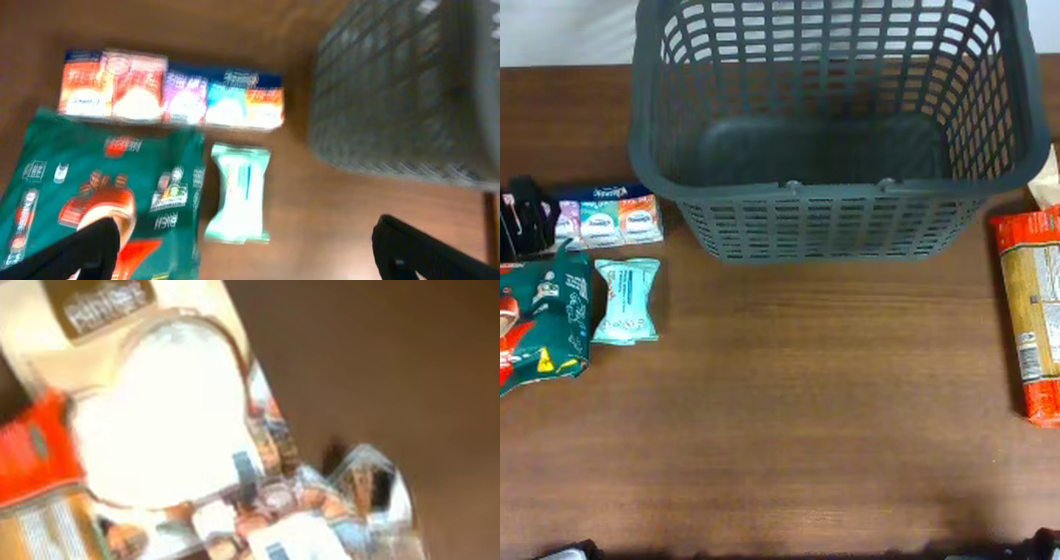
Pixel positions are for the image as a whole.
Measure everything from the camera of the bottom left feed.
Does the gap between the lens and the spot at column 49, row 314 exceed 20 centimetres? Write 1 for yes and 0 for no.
1
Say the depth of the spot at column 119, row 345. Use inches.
Approx. 16.7 inches
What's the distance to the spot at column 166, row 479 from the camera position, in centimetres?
Approx. 39.1 centimetres
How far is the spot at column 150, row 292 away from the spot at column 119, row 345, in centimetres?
Approx. 4.2 centimetres
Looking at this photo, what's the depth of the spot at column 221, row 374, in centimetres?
Approx. 42.3 centimetres
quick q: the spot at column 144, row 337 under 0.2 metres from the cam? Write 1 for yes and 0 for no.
0
